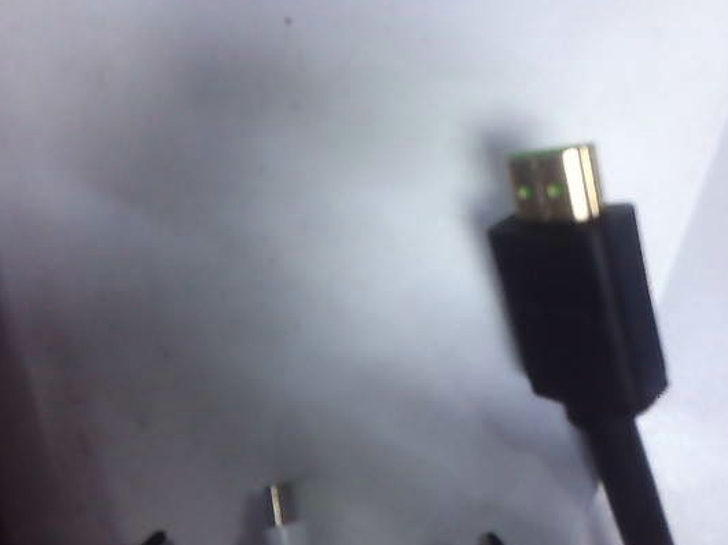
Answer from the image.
[request] For this photo, is the counter at (278, 168) or the spot at (723, 229) closer to the camera?
[reply] counter at (278, 168)
[request] How far into the scene is the spot at (353, 50), counting from the camera (m)?
[reply] 0.11
[request] Tell me the distance from the viewpoint to the spot at (44, 142). In m, please.
[reply] 0.12
[request] Checking: how far is the spot at (563, 455) from my camera right now (m)?
[reply] 0.11
[request] Measure the spot at (584, 400) to the spot at (353, 50), straight line. In m, please.
[reply] 0.07
[request] Say the depth of the spot at (25, 147). In m, please.
[reply] 0.12
